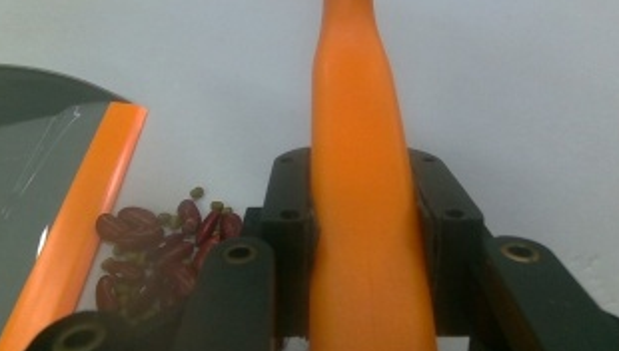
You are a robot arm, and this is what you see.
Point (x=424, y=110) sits 20 cm from the camera.
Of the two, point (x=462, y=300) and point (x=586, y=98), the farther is point (x=586, y=98).
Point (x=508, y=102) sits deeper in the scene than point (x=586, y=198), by 3 cm.
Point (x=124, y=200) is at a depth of 18 cm.
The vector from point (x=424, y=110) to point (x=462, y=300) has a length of 14 cm.
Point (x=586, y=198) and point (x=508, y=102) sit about 6 cm from each other.
